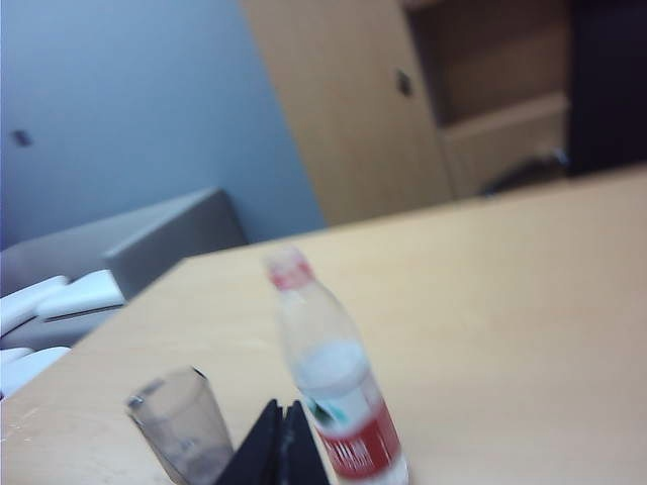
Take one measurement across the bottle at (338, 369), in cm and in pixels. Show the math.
Actual size ≈ 6.0 cm
Endpoints: (296, 386), (367, 358)
Size in the image = √((367 − 296)² + (386 − 358)²) = 76 px
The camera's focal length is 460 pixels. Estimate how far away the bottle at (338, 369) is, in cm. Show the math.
Depth = focal length × actual size / size in the image = 460 × 6.0 / 76 = 36.3 cm
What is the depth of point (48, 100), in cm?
265.3
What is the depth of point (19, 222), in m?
3.235
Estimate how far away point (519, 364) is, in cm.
48.6
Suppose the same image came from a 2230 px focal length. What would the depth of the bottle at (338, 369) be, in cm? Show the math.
Depth = focal length × actual size / size in the image = 2230 × 6.0 / 76 = 176.1 cm
